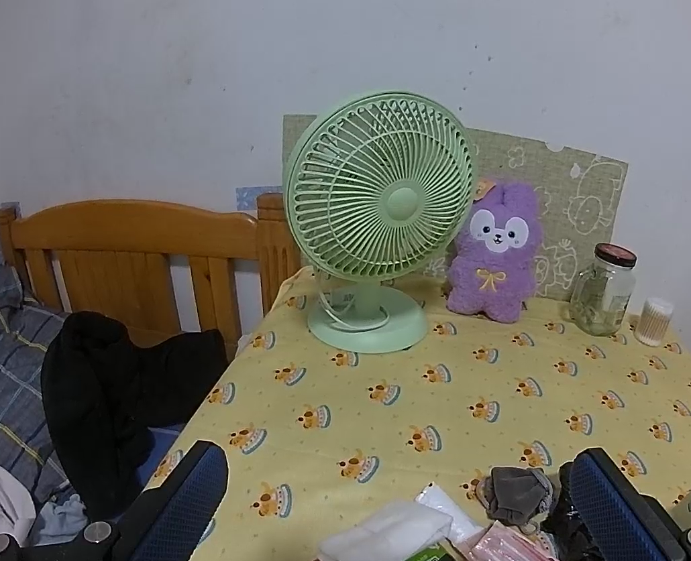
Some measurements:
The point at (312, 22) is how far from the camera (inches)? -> Close to 23.4 in.
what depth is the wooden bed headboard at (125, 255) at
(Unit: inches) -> 32.8 in or so.
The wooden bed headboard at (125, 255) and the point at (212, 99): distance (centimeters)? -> Around 39.2 cm.
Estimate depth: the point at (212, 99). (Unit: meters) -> Close to 0.682 m.
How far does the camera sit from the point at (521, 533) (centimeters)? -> Roughly 27.7 cm from the viewpoint.
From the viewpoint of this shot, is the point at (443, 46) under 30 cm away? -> No.
